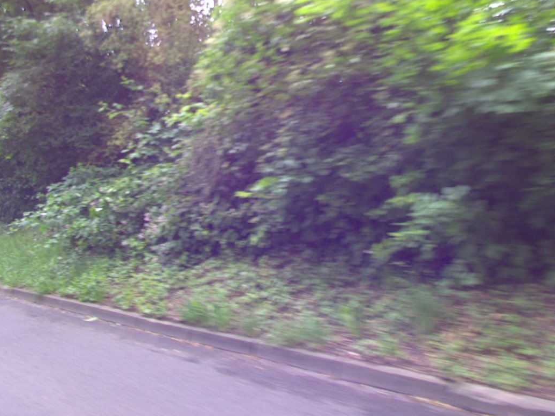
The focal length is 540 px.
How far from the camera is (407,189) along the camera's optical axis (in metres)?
5.84

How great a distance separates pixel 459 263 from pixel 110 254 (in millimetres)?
6205

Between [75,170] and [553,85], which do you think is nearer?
[553,85]

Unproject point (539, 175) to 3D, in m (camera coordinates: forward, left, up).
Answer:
(5.16, -2.51, 0.31)

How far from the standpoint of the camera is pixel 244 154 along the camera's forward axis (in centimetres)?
756

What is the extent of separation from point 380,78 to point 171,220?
364 centimetres

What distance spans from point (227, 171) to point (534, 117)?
4.04 metres

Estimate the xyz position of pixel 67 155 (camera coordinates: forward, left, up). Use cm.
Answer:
(1294, 509, 124)

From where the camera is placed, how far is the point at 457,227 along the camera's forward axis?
17.8ft

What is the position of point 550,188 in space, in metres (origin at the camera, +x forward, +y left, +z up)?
(5.06, -2.56, 0.18)

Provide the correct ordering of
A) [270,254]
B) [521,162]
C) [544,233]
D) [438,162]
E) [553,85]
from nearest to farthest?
1. [553,85]
2. [521,162]
3. [544,233]
4. [438,162]
5. [270,254]

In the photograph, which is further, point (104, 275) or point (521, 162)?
point (104, 275)

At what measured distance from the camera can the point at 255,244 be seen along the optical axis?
7466mm

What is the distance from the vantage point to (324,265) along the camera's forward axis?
664cm

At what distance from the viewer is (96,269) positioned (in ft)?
29.1

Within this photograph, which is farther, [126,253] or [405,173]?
[126,253]

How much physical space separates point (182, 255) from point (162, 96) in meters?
4.73

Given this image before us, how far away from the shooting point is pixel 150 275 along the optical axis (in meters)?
8.04

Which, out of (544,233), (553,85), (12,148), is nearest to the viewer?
(553,85)

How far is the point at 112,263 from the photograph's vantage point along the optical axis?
8886mm

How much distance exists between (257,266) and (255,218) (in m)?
0.90

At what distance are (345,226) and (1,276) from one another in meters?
6.99

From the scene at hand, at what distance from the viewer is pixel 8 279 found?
966 cm
